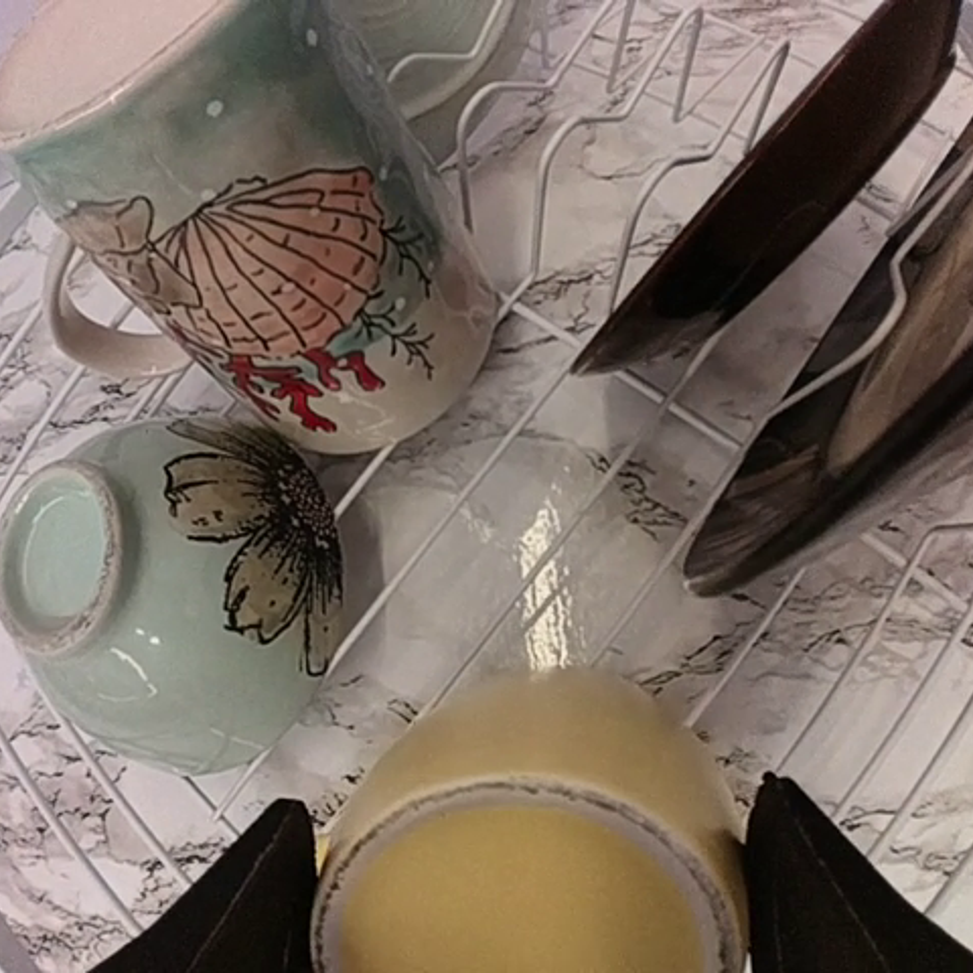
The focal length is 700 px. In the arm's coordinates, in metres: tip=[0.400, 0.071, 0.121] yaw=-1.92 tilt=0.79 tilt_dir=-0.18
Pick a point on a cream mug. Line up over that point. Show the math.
Cream mug: pixel (219, 151)
Spot straight below the gripper: (519, 835)
Offset right in the picture ≈ -0.045 m
Offset up in the picture ≈ 0.108 m
Picture right, in the arm's axes = (cos(yaw), sin(yaw)) = (cos(-1.92), sin(-1.92)) = (-0.342, -0.940)
Picture up, in the arm's axes = (-sin(yaw), cos(yaw)) = (0.940, -0.342)
Move = offset right × picture right + offset up × picture up = -0.045 × (-0.342, -0.940) + 0.108 × (0.940, -0.342) = (0.117, 0.005) m
Goal = tip + move = (0.400, 0.071) + (0.117, 0.005) = (0.517, 0.076) m
Length of the move = √(0.117² + 0.005²) = 0.117 m
Lined up before moving (within 0.02 m)? 0.117 ≥ 0.02, so no
